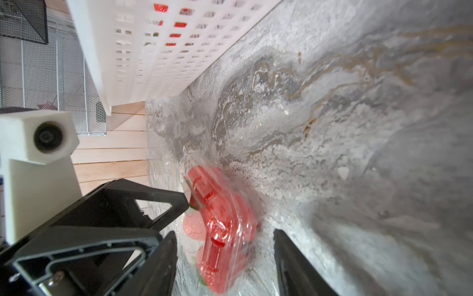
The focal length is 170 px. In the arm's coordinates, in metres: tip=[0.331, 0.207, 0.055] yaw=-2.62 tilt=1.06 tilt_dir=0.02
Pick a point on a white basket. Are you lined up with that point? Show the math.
White basket: pixel (145, 64)
Going straight down, the gripper lands at: (228, 240)
Gap right in the picture ≈ -0.077 m
Gap up in the picture ≈ 0.112 m
Picture right, in the arm's axes = (cos(yaw), sin(yaw)) = (cos(-2.62), sin(-2.62)) = (-0.867, -0.498)
Picture up, in the arm's axes = (-sin(yaw), cos(yaw)) = (0.498, -0.867)
Move = gap right × picture right + gap up × picture up = -0.077 × (-0.867, -0.498) + 0.112 × (0.498, -0.867) = (0.123, -0.059) m
Target = tip + move = (0.331, 0.207) + (0.123, -0.059) = (0.454, 0.148) m
Distance to move = √(0.123² + (-0.059)²) = 0.136 m
Lined up (within 0.02 m)? 0.136 ≥ 0.02, so no
